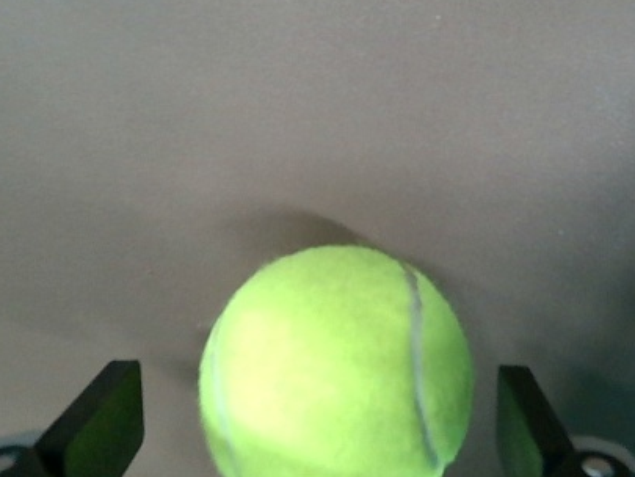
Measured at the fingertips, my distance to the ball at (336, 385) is 4.0cm.
